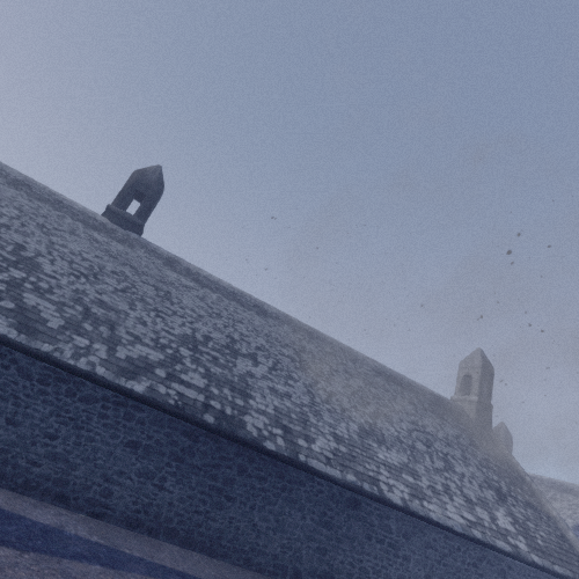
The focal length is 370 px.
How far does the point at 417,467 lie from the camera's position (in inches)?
599

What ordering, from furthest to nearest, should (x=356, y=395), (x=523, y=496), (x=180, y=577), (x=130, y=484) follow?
1. (x=523, y=496)
2. (x=356, y=395)
3. (x=130, y=484)
4. (x=180, y=577)

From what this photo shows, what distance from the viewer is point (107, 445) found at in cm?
944

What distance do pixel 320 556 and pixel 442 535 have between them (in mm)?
4742

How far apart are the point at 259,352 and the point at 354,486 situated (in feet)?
18.7

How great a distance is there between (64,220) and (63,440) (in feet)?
31.1

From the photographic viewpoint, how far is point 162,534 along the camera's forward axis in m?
9.66

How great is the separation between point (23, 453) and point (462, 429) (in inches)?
786

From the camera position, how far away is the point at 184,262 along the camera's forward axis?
17.7m

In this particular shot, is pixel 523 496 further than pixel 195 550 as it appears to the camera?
Yes

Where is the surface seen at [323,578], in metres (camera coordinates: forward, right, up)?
(11.32, 0.92, -8.21)

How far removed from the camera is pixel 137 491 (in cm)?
957

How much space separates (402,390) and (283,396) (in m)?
9.38

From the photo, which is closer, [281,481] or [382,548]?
[281,481]

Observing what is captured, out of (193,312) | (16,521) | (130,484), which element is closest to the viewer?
(16,521)

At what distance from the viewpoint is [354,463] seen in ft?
42.8

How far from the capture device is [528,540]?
1580 centimetres

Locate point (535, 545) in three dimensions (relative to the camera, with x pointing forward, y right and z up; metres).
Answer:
(15.77, 9.43, -9.85)

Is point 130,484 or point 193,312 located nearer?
point 130,484

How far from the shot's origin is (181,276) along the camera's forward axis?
16891 mm

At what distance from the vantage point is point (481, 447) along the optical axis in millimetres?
20361

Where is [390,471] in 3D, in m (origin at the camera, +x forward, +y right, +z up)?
(13.91, 3.53, -6.41)

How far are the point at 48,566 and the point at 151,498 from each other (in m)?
3.56
